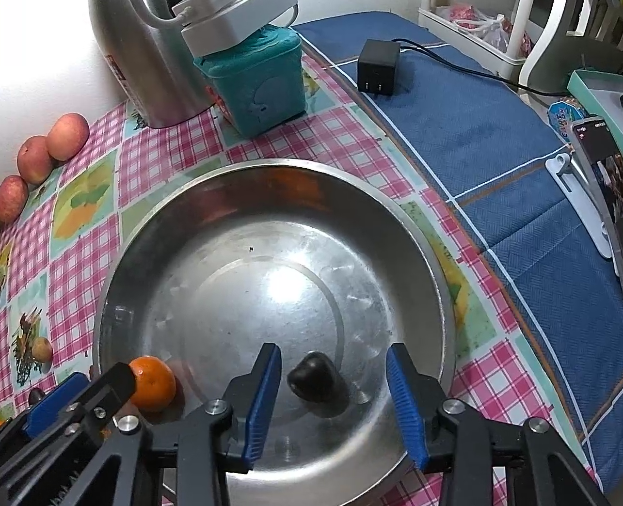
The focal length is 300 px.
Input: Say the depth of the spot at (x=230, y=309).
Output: 19.0 centimetres
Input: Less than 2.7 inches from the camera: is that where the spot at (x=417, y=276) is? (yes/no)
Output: no
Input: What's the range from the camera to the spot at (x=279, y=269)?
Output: 19.7 centimetres
